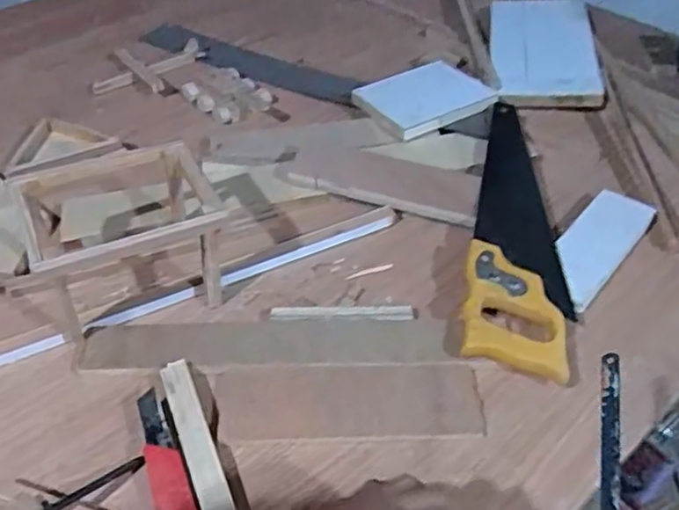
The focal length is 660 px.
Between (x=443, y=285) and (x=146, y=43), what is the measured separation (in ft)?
2.15

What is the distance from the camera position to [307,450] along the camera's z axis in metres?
0.55

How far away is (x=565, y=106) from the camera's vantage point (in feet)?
2.87

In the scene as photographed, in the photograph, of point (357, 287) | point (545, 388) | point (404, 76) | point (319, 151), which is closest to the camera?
point (545, 388)

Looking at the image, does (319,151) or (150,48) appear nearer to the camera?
(319,151)

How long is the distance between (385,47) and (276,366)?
0.64m

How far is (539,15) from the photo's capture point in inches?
41.19

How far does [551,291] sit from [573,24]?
53.9 cm

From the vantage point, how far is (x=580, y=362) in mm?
603

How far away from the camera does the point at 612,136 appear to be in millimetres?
833

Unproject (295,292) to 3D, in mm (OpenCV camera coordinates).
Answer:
(-46, 38, 676)

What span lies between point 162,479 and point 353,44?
769 millimetres

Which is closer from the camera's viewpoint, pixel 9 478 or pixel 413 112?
pixel 9 478

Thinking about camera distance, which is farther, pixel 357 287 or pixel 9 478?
pixel 357 287

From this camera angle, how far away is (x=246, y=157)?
32.21 inches

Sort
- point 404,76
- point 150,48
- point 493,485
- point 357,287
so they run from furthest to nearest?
point 150,48, point 404,76, point 357,287, point 493,485

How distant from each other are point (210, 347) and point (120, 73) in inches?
21.41

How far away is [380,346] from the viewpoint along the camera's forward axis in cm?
60.3

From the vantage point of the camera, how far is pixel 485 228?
27.48 inches

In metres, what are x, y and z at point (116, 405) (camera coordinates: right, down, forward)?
(-0.197, 0.133, 0.583)

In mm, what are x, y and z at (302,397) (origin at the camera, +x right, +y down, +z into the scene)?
(-33, 124, 575)

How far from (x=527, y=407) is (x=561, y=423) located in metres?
0.03

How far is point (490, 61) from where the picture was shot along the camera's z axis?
0.94 meters
